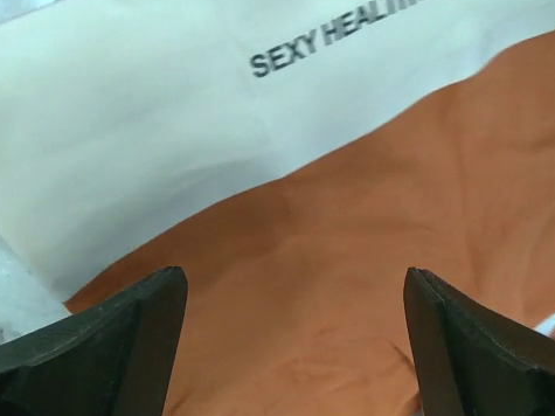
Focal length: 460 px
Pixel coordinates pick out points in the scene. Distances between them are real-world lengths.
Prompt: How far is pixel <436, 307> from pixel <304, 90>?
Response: approximately 8.8cm

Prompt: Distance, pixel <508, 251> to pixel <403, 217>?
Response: approximately 8.0cm

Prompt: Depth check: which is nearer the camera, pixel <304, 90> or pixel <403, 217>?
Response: pixel <304, 90>

